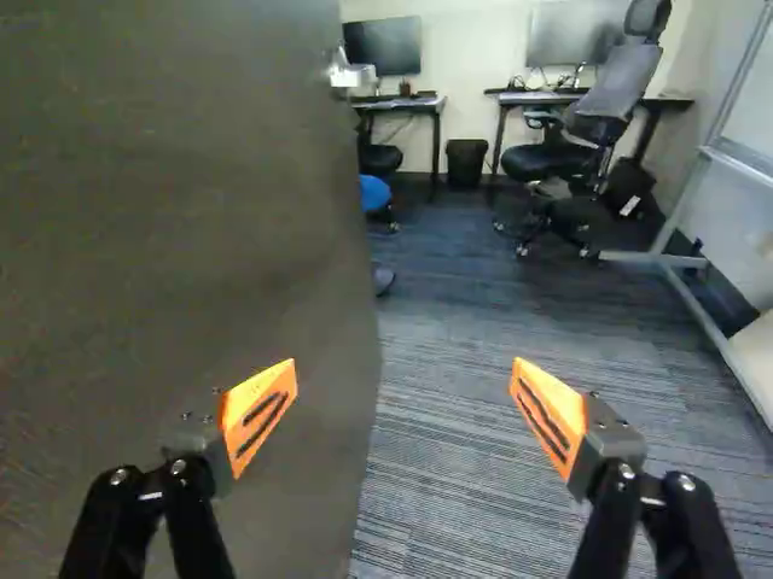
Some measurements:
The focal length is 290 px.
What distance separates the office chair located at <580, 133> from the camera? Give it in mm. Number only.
1623

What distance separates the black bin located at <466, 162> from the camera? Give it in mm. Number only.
2612

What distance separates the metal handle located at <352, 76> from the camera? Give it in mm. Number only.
531

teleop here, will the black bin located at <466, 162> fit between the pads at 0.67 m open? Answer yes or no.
Yes

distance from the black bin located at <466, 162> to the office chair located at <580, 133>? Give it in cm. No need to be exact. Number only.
112

